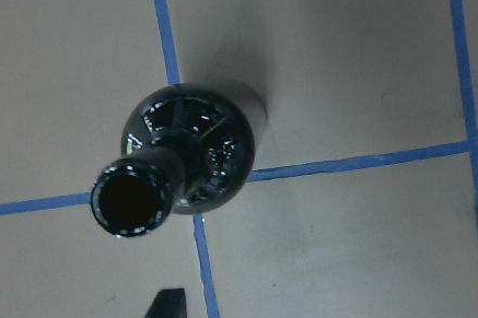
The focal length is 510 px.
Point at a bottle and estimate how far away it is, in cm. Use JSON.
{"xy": [189, 134], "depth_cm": 24.5}
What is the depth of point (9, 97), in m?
0.422
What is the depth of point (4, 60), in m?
0.419
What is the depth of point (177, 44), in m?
0.418
